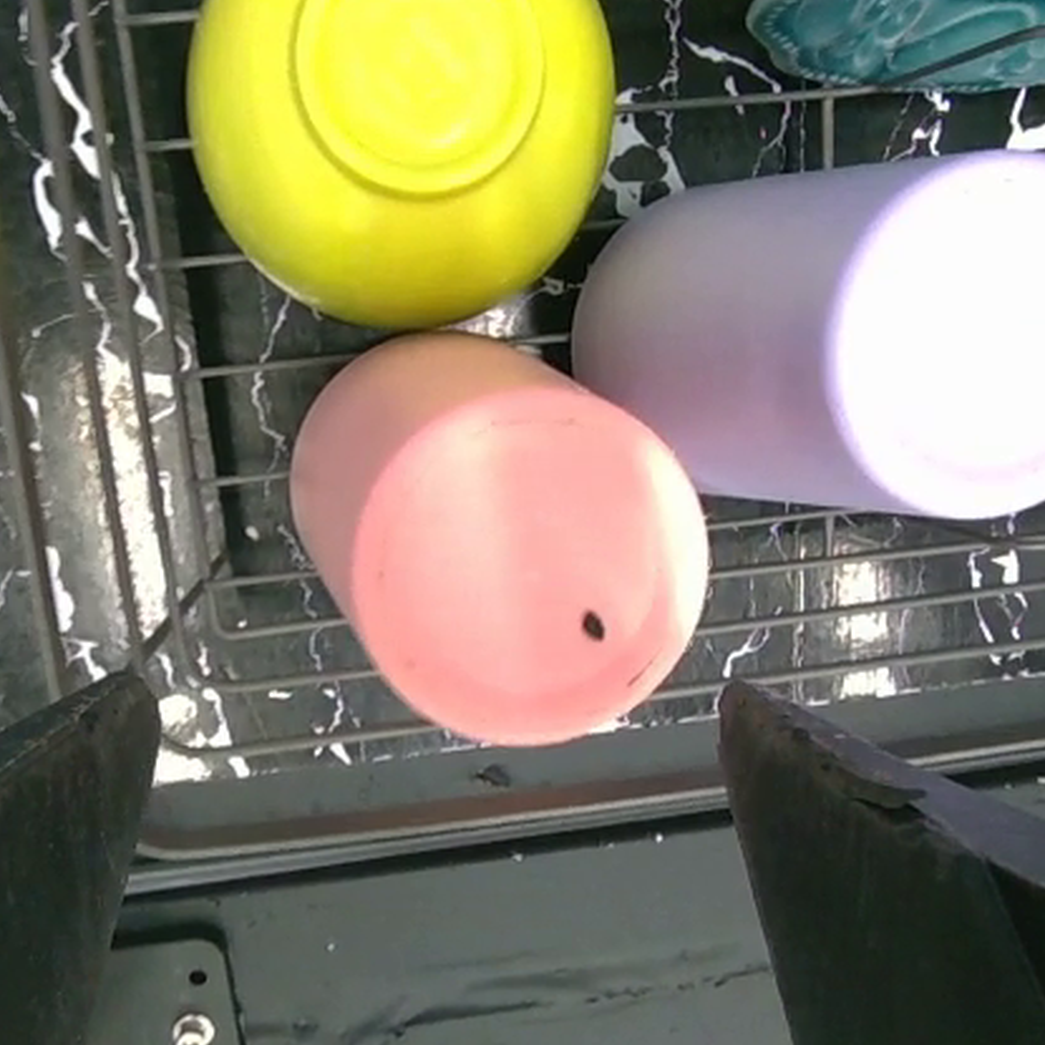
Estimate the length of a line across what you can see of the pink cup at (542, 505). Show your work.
Actual size ≈ 5.9 cm
Edges: (348, 621), (658, 437)
Size in the image = √((658 - 348)² + (621 - 437)²) = 360 px
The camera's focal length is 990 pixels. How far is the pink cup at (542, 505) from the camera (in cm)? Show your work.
Distance = focal length × actual size / size in the image = 990 × 5.9 / 360 = 16.2 cm
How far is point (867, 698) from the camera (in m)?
0.349
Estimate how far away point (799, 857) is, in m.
0.119
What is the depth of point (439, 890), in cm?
34.3
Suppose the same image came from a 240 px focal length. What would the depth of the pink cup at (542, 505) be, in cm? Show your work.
Distance = focal length × actual size / size in the image = 240 × 5.9 / 360 = 3.9 cm
